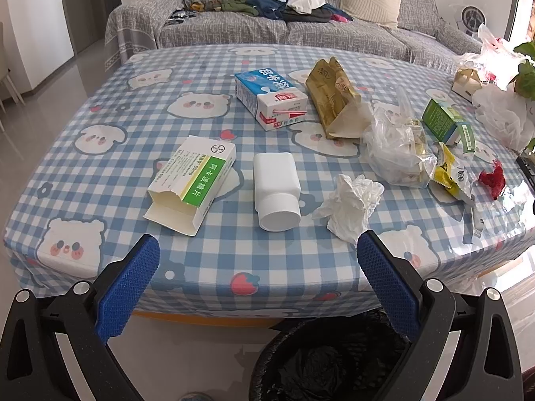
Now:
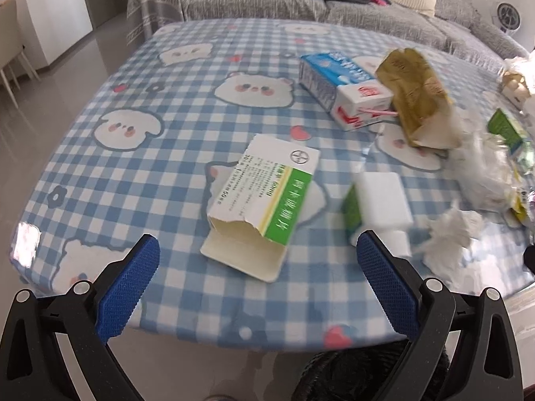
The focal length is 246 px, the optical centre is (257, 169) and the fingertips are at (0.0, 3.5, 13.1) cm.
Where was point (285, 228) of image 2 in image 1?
[198, 195]
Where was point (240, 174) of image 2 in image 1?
[172, 162]
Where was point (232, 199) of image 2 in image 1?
[164, 178]
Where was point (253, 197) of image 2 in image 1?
[179, 176]
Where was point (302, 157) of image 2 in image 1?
[219, 149]
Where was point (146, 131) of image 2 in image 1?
[114, 139]
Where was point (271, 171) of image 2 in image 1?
[194, 159]
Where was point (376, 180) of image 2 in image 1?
[268, 158]
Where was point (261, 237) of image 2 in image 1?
[181, 202]
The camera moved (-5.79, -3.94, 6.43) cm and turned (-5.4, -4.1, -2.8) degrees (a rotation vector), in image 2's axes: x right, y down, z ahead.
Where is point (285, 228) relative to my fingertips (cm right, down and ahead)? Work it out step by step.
Same point in image 1: (198, 195)
Lens distortion: small
Corrected for the turn = (198, 195) rotated by (5.4, 4.1, 2.8) degrees = (216, 169)
Disparity in x = 216 - 285 = -69 px
Pixels from centre = 216 - 257 = -41 px
Depth = (focal length · move right - pixels from centre · move ahead) / disparity = (246 · (-5.79) - (-41) · 6.43) / (-69) = (-1424.34 - (-263.63)) / (-69) = -1160.71 / (-69) = 16.8 cm
Right of the camera = (x - centre x) · depth / focal length = (285 - 257) · 16.8 / 246 = 1.9 cm
Down from the camera = (y - centre y) · depth / focal length = (228 - 169) · 16.8 / 246 = 4.0 cm
Offset = (right, down, depth) - fingertips = (1.9, 4.0, 16.8) - (0.0, 3.5, 13.1) = (1.9, 0.5, 3.7) cm
Between the fingers? no
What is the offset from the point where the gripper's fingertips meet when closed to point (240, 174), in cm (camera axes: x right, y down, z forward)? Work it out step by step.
Same point in image 1: (172, 162)
Lens distortion: too large to triangulate
Estimated depth ≈ 19.1 cm
Right of the camera = (x - centre x) · depth / focal length = (240 - 257) · 19.1 / 246 = -1.3 cm
Down from the camera = (y - centre y) · depth / focal length = (174 - 169) · 19.1 / 246 = 0.4 cm
Offset = (right, down, depth) - fingertips = (-1.3, 0.4, 19.1) - (0.0, 3.5, 13.1) = (-1.3, -3.1, 6.0) cm
Between the fingers? no
